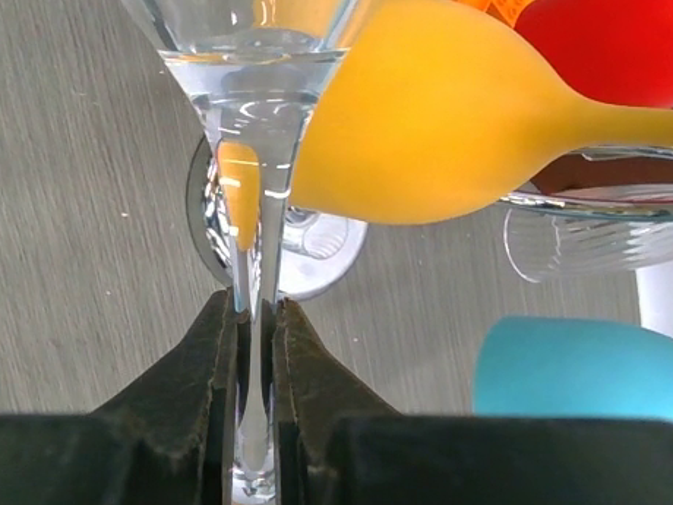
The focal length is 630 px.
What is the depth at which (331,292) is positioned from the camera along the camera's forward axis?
49.2cm

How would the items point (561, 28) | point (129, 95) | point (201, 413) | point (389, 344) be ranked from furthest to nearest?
point (389, 344)
point (129, 95)
point (561, 28)
point (201, 413)

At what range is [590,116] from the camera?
0.17 m

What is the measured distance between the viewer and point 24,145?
0.35m

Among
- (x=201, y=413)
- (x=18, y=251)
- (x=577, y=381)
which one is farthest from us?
(x=18, y=251)

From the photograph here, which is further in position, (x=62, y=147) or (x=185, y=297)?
(x=185, y=297)

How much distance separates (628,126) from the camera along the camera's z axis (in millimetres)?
159

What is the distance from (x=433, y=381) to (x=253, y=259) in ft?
1.57

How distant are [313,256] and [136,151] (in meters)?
0.14

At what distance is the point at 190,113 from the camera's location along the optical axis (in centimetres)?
41.1

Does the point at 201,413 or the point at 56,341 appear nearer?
the point at 201,413

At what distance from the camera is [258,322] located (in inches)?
4.76

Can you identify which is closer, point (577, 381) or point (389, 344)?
point (577, 381)

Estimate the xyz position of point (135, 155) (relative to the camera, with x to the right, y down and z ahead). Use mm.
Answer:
(-128, -61, 389)

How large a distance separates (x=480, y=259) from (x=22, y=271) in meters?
0.40

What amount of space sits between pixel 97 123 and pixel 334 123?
0.773 feet

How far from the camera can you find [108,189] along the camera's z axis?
1.244 ft

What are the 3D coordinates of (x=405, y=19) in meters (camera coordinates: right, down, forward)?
(0.020, -0.070, 0.190)

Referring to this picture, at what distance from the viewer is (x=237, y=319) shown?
0.391ft

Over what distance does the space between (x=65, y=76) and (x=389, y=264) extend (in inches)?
11.38

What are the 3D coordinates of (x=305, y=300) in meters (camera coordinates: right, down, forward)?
(-0.025, 0.036, 0.477)

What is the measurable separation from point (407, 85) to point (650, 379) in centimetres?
17.7

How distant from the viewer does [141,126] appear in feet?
1.28
